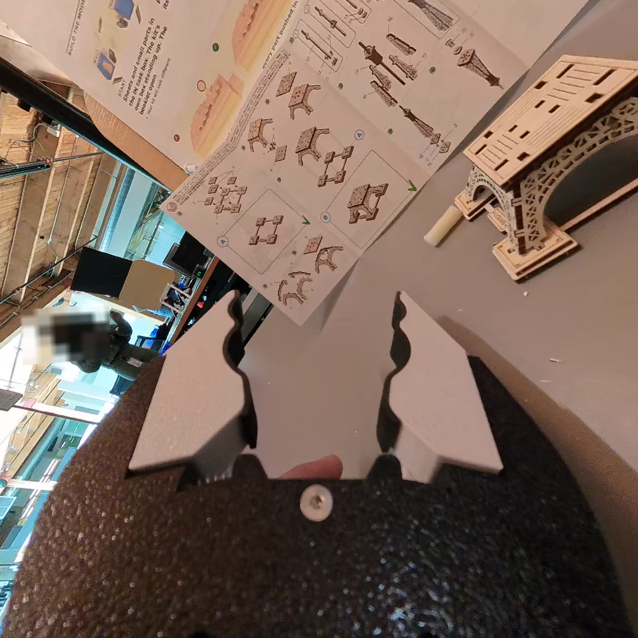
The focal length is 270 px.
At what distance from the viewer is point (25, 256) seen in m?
4.813

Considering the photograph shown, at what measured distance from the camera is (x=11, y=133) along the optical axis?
11.706 feet

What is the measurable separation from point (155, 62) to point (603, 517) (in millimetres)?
429

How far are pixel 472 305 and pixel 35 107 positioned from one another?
84.5 centimetres

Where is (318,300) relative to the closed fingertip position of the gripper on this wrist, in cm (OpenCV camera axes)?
(0.0, -0.3, 10.2)

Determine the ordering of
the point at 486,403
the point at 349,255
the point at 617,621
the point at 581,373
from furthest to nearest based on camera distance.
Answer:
the point at 349,255 → the point at 581,373 → the point at 486,403 → the point at 617,621

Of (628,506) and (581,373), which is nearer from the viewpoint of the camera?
(628,506)

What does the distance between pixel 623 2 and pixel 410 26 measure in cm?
11.6

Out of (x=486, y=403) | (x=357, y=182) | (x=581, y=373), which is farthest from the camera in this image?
(x=357, y=182)

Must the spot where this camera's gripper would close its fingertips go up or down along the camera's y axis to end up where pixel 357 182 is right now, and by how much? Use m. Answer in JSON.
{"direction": "up", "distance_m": 0.104}

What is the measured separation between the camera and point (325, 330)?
253 millimetres

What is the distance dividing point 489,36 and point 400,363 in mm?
237

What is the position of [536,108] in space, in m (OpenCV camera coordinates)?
(0.093, -0.090, 0.114)

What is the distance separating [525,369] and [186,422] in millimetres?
126

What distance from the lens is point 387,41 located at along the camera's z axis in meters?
0.196

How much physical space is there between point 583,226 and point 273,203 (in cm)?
21.6

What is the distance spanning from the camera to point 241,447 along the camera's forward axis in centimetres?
7.3

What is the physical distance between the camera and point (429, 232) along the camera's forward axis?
0.590 feet

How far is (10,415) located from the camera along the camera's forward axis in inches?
172.21

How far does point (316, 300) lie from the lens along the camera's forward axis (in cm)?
25.4

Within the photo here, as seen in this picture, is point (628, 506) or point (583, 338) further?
point (583, 338)

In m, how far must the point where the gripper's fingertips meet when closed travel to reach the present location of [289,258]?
0.109

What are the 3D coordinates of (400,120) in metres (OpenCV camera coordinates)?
(0.064, -0.156, 0.209)

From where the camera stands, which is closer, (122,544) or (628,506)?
(122,544)

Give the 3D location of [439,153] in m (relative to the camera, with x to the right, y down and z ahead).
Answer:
(0.093, -0.129, 0.208)

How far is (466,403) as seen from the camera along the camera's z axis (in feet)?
0.243

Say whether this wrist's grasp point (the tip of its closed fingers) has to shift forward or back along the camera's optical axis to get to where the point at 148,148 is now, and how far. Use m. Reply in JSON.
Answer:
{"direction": "forward", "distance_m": 0.132}
